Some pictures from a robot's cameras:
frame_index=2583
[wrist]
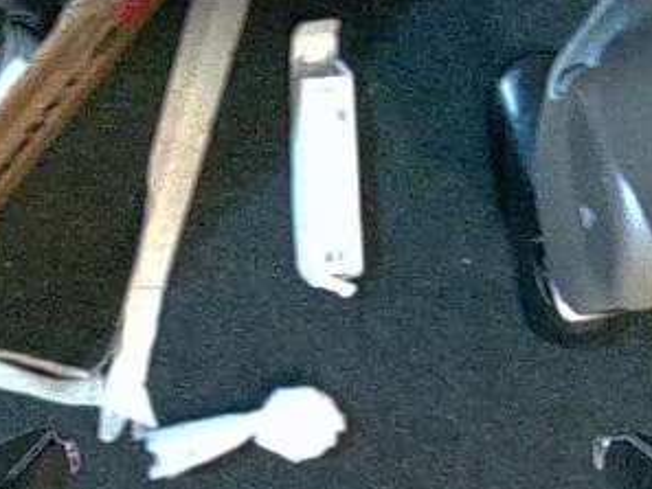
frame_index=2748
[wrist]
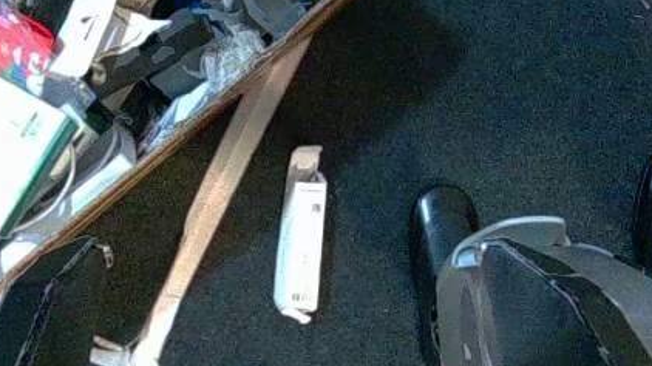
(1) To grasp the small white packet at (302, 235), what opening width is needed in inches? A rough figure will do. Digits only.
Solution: 2
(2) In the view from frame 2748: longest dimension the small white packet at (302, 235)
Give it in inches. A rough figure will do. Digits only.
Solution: 7
